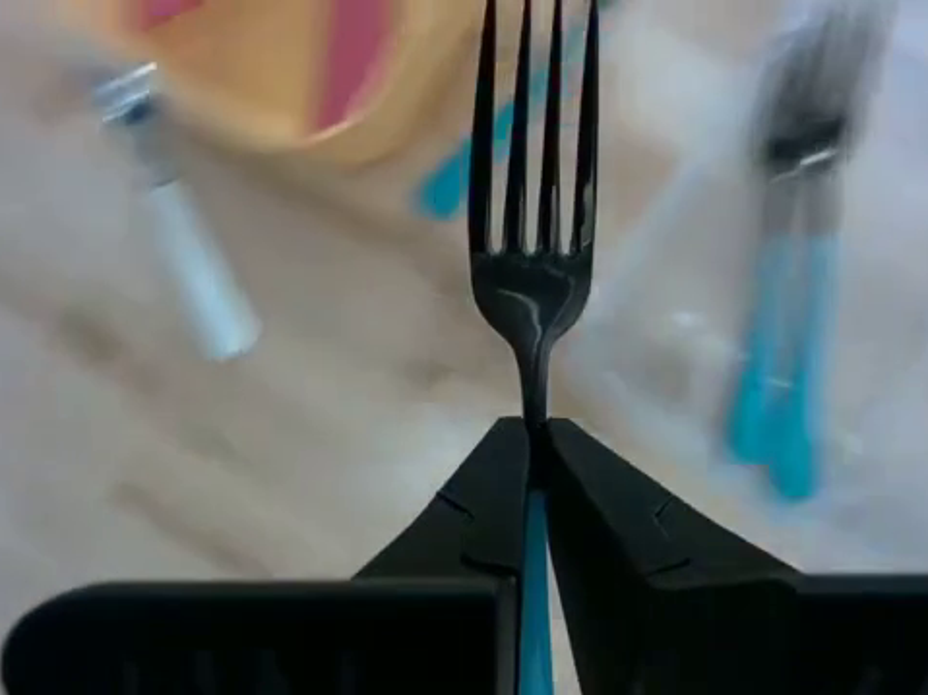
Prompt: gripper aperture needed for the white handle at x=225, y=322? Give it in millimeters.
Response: 26 millimeters

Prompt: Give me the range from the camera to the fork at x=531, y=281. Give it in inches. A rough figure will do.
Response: 4 inches

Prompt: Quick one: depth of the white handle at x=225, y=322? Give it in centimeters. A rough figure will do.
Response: 29 centimeters

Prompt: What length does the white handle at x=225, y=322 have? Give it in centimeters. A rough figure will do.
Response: 9 centimeters

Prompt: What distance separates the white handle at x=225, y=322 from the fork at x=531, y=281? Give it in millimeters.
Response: 222 millimeters

